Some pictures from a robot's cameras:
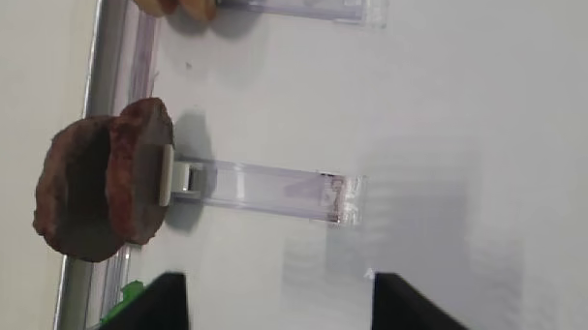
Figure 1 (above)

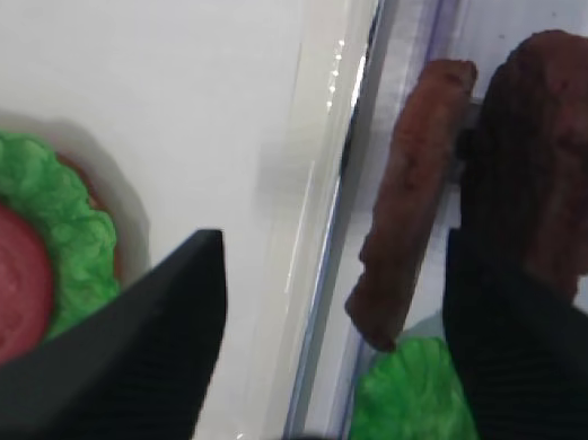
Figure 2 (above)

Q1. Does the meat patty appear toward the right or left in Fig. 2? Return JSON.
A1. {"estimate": "right"}

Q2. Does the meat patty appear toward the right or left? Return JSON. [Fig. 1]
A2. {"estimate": "left"}

